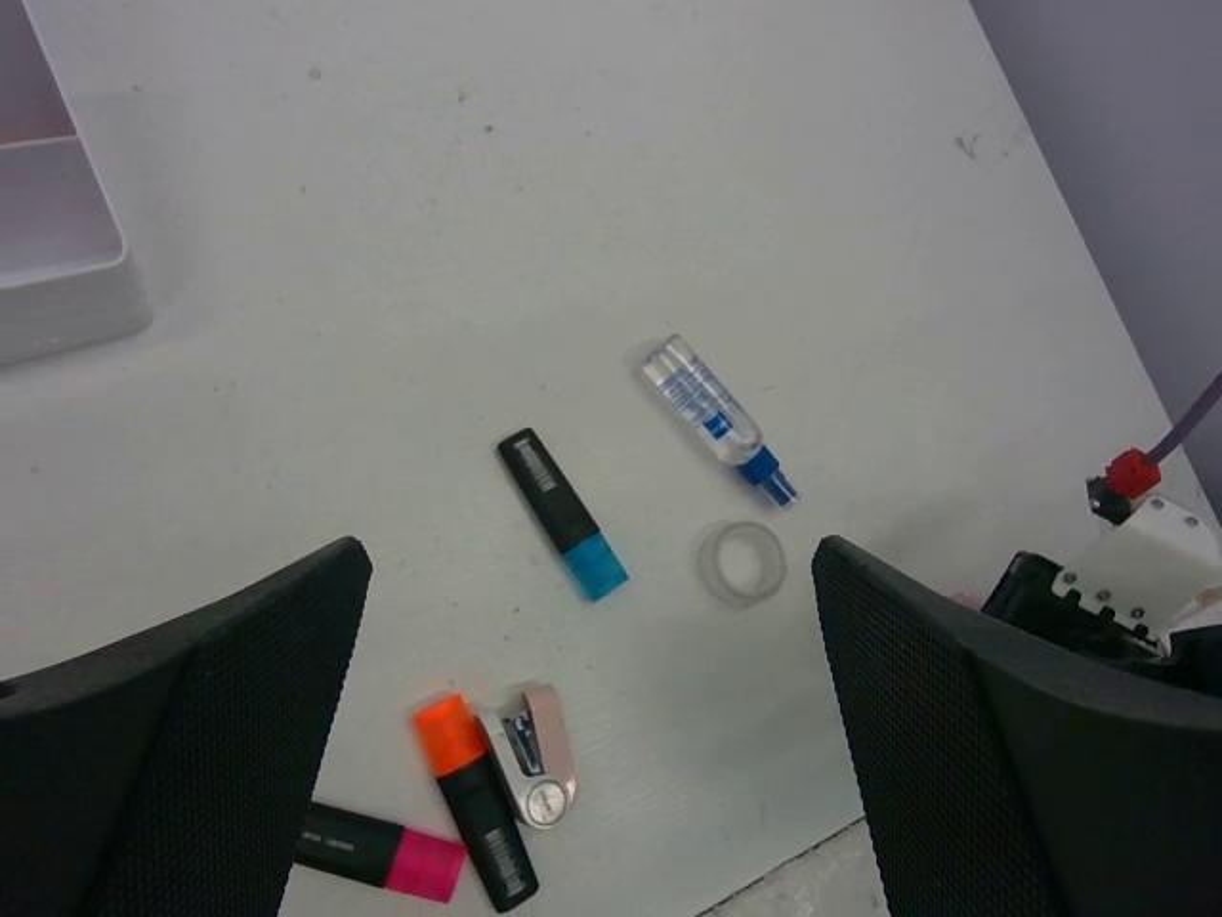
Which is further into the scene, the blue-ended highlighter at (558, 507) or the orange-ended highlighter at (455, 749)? the blue-ended highlighter
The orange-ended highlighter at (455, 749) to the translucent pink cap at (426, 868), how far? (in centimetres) approximately 5.4 centimetres
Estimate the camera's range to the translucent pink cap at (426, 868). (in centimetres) approximately 34.8 centimetres
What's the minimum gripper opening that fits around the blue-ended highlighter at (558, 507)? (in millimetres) approximately 26 millimetres
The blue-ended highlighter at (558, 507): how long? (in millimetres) approximately 104 millimetres
